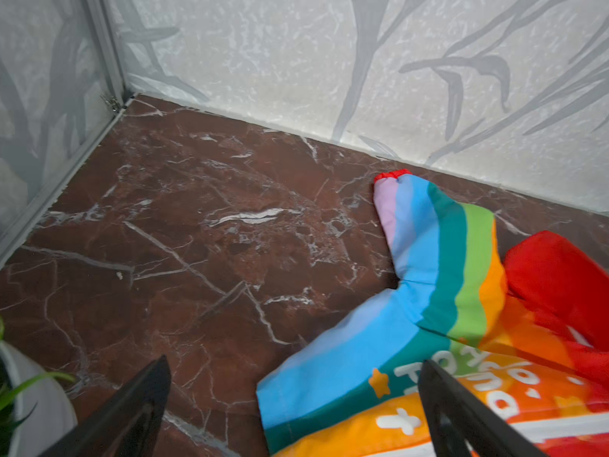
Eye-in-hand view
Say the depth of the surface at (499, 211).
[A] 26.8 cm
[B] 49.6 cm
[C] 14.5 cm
[B]
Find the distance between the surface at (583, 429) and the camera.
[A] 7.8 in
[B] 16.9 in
[A]
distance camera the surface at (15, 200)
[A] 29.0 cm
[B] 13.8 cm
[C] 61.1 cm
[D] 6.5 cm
[A]
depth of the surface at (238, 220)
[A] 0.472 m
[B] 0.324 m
[B]
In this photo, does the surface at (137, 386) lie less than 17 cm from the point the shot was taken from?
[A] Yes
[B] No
[A]
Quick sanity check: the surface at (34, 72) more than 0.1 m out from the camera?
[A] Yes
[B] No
[A]
